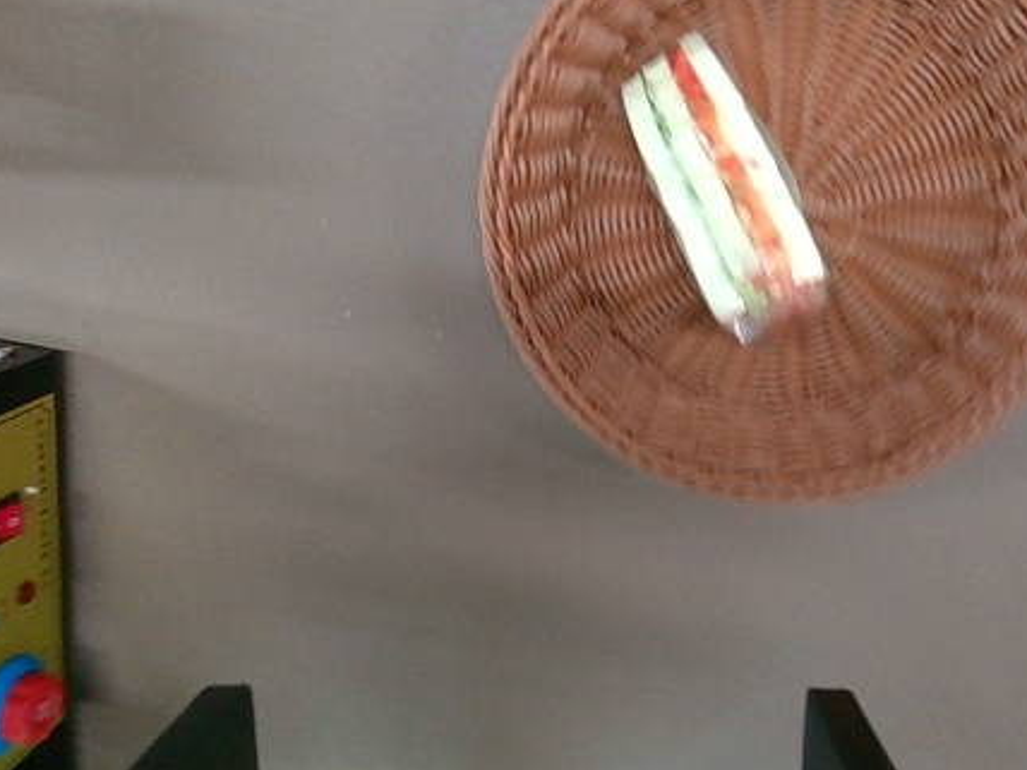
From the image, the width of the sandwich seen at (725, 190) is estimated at 5.2 centimeters.
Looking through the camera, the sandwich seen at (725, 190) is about 39.4 centimeters away.
